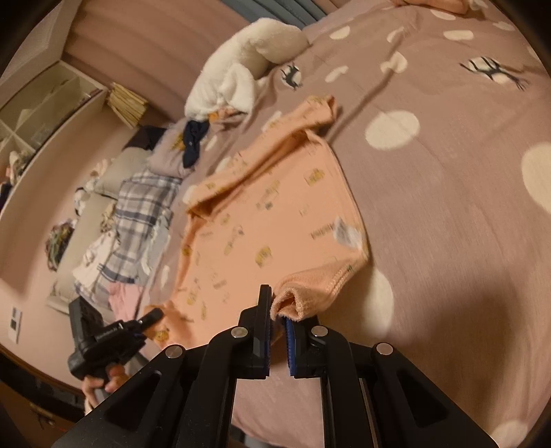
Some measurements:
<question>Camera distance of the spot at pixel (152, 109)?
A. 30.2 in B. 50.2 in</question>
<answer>B</answer>
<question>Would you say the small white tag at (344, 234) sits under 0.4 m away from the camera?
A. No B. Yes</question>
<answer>B</answer>
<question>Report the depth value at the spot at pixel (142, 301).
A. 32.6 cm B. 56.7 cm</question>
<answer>B</answer>
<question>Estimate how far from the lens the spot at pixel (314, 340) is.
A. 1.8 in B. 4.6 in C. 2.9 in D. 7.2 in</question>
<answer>C</answer>
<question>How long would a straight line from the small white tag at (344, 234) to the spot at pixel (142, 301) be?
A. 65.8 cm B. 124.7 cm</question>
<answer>A</answer>
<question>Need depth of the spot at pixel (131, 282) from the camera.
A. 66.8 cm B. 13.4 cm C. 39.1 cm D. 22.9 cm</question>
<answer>A</answer>
